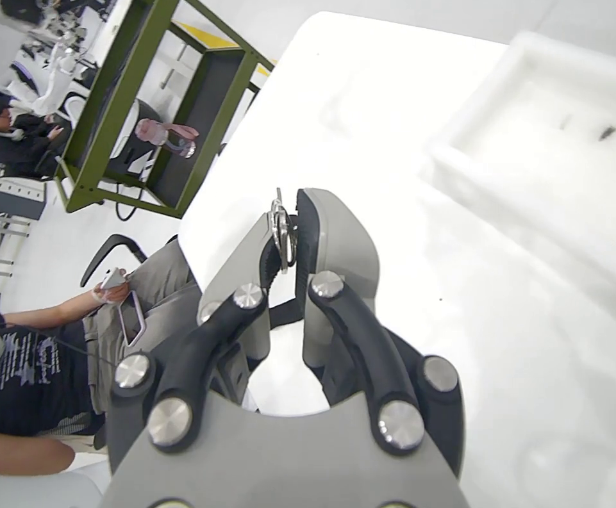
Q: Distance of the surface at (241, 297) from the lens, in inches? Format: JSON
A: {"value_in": 3.5}
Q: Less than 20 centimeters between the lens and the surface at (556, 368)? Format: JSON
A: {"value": false}
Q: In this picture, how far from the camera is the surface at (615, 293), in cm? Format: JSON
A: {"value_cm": 26.7}
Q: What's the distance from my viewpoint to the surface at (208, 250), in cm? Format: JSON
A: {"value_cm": 63.7}
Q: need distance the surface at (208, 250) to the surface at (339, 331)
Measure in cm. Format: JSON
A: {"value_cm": 59.8}
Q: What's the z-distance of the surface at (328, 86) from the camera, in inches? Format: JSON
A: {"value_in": 20.1}
